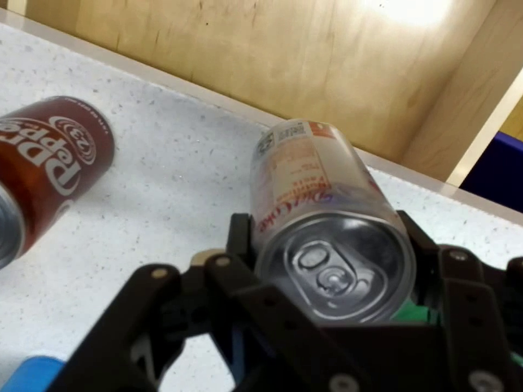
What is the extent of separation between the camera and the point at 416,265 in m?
0.14

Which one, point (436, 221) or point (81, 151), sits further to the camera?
point (436, 221)

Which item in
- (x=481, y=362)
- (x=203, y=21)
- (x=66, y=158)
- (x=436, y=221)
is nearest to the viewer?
(x=481, y=362)

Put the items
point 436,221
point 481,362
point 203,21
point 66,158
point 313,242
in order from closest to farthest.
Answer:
point 481,362
point 313,242
point 66,158
point 436,221
point 203,21

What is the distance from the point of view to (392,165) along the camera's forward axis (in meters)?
0.28

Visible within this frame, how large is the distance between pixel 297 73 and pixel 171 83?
0.17 m

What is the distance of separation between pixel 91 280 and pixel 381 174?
0.23 m

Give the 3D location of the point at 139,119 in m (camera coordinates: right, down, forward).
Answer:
(-0.075, -0.048, 0.244)

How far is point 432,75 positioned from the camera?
1.247 feet

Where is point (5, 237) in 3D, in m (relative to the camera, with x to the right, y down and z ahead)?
(-0.104, 0.017, 0.158)

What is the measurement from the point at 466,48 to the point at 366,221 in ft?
1.02

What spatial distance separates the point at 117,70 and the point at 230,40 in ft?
0.54

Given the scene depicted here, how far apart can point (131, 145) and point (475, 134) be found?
253 millimetres

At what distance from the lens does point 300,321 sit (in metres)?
0.09

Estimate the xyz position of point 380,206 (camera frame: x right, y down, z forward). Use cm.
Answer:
(4.1, 0.4, 14.1)

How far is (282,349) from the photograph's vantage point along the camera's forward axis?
3.19 inches

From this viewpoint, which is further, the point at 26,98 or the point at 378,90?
the point at 378,90

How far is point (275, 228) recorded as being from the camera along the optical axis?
0.449 feet

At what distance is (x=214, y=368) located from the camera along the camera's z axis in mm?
355

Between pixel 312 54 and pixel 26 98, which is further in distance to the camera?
pixel 312 54

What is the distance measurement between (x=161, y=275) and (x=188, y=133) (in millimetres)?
150

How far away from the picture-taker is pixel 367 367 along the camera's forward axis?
85 millimetres

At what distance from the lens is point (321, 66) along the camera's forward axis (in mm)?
378
